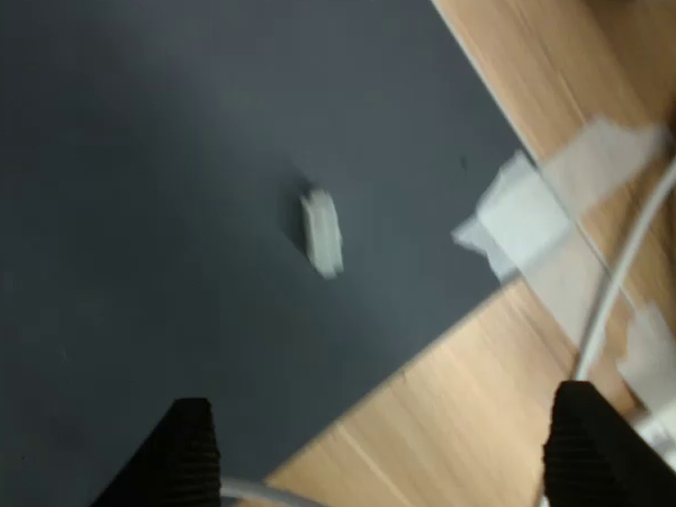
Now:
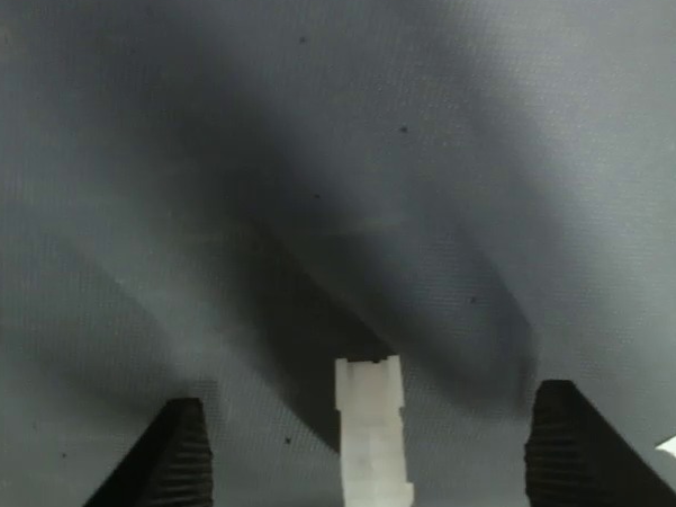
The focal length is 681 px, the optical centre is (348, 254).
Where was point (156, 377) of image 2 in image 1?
[193, 233]
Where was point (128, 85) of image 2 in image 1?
[188, 97]
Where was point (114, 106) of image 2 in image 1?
[182, 106]
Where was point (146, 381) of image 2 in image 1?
[189, 235]
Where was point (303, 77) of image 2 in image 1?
[256, 92]
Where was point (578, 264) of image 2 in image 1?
[371, 167]
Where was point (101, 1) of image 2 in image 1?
[179, 65]
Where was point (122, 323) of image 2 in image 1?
[179, 205]
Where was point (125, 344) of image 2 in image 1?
[180, 215]
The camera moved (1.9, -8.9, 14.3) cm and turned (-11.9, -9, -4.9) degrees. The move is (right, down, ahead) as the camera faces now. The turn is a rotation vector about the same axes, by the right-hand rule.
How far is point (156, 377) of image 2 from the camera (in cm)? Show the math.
Match in image 1: (193, 233)
Lens distortion: small
With the camera's turn undone = (193, 233) rotated by (11.9, 9, 4.9) degrees = (308, 82)
Shift in y = 82 - 377 = -295 px
Pixels from centre = 82 - 254 = -172 px
Depth = (focal length * move down - pixels from centre * move ahead) / shift = (681 * (-8.9) - (-172) * 14.3) / (-295) = (-6060.9 - (-2459.6)) / (-295) = -3601.3 / (-295) = 12.2 cm
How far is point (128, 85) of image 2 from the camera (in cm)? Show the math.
Match in image 1: (188, 97)
Lens distortion: small
With the camera's turn undone = (188, 97) rotated by (11.9, 9, 4.9) degrees = (311, -66)
Shift in x = 311 - 128 = 183 px
Pixels from centre = 311 - 348 = -37 px
Depth = (focal length * move right - pixels from centre * move ahead) / shift = (681 * 1.9 - (-37) * 14.3) / 183 = (1293.9 - (-529.1)) / 183 = 1823 / 183 = 10.0 cm
